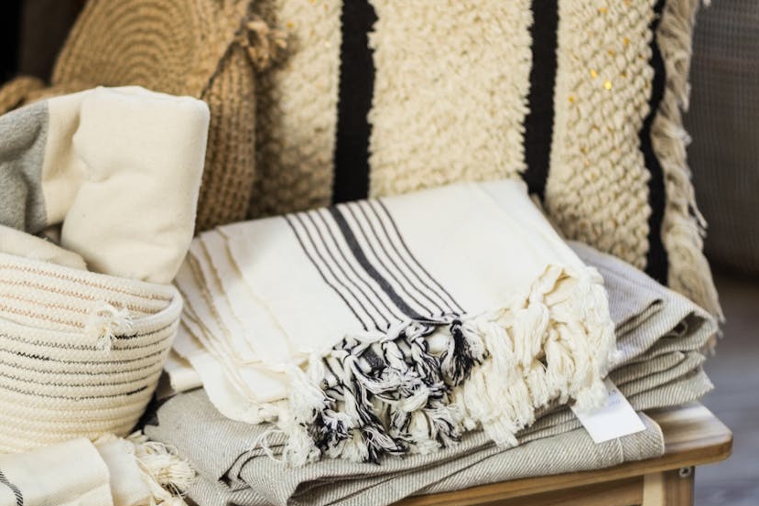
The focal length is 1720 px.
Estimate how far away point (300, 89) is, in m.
1.563
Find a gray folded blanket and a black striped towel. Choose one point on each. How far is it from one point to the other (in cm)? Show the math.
Gray folded blanket: at (474, 457), depth ≈ 132.7 cm
Black striped towel: at (394, 322), depth ≈ 132.5 cm
Difference in the image plane ≈ 12.2 cm
Depth difference = 132.7 - 132.5 = 0.2 cm
Distance = sqrt(difference in the image plane^2 + depth difference^2) = sqrt(12.2^2 + 0.2^2) = 12.2 cm
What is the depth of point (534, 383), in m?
1.298
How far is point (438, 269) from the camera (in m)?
1.414
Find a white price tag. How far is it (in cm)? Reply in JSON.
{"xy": [610, 418], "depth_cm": 133.6}
